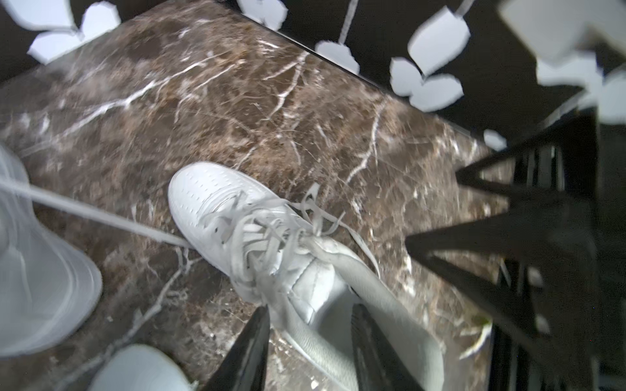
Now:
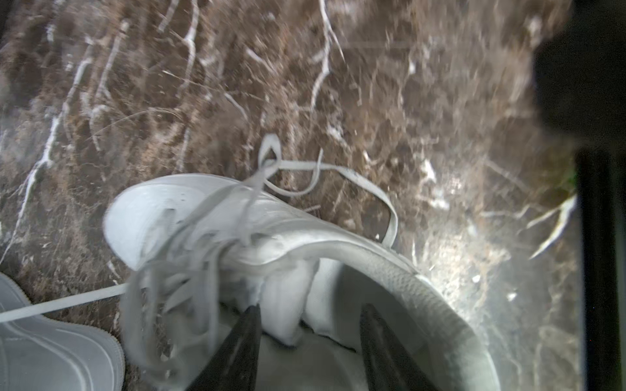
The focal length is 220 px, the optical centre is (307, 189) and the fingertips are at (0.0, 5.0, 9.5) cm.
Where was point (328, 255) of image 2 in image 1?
[345, 275]
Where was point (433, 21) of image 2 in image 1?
[434, 176]
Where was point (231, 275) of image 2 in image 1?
[300, 248]
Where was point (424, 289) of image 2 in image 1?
[409, 316]
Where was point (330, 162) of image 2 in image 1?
[346, 223]
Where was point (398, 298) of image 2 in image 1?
[390, 315]
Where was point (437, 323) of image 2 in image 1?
[415, 330]
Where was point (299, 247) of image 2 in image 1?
[344, 254]
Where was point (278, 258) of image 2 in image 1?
[334, 253]
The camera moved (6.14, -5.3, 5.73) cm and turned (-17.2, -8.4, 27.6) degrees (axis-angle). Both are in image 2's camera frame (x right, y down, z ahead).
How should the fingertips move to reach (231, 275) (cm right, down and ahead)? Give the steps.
Match in image 1: (300, 248)
Lens distortion: small
With the camera's turn undone = (300, 248) rotated by (17.2, 8.4, -27.6) degrees = (343, 172)
Shift in x = 343 - 231 = 112 px
Pixels from centre = 343 - 307 = 36 px
Depth = (focal length × move right - pixels from centre × move ahead) / shift = (220 × 6.14 - 36 × 5.73) / 112 = (1350.8 - 206.28) / 112 = 1144.52 / 112 = 10.2 cm
Right of the camera ≈ -3.5 cm
Down from the camera ≈ 3.8 cm
Offset = (right, down, depth) - fingertips = (-3.5, 3.8, 10.2) - (0.0, 5.0, 9.5) = (-3.5, -1.2, 0.7) cm
If I closed now, would that point be between the fingertips? maybe
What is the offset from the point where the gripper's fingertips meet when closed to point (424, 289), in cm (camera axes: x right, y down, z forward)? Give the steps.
Match in image 1: (409, 316)
Lens distortion: small
With the camera's turn undone = (409, 316) rotated by (17.2, 8.4, -27.6) degrees = (473, 182)
Shift in y = 182 - 289 = -107 px
Pixels from centre = 182 - 189 = -7 px
Depth = (focal length × move down - pixels from centre × move ahead) / shift = (220 × (-5.3) - (-7) × 5.73) / (-107) = (-1166 - (-40.11)) / (-107) = -1125.89 / (-107) = 10.5 cm
Right of the camera ≈ 5.6 cm
Down from the camera ≈ 4.5 cm
Offset = (right, down, depth) - fingertips = (5.6, 4.5, 10.5) - (0.0, 5.0, 9.5) = (5.6, -0.5, 1.0) cm
If I closed now, would that point be between the fingertips? no
